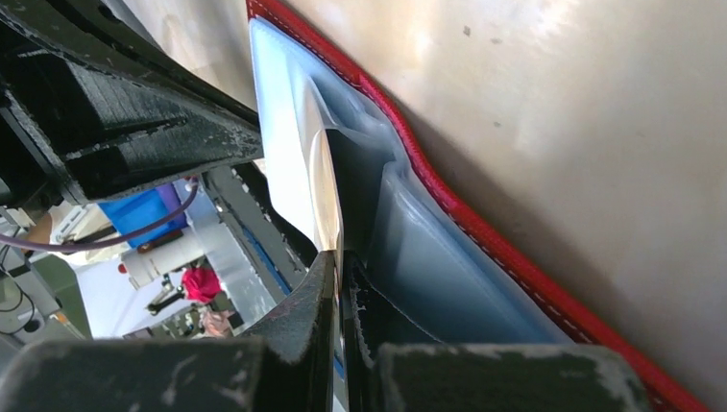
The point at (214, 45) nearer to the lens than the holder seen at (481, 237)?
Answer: No.
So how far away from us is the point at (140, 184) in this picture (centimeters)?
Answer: 17.6 cm.
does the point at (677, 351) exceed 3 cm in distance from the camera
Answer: Yes.
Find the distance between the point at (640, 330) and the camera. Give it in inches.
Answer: 2.8 in.
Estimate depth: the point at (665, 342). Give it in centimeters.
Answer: 6.7 cm.
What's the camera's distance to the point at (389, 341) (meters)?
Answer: 0.075 m.
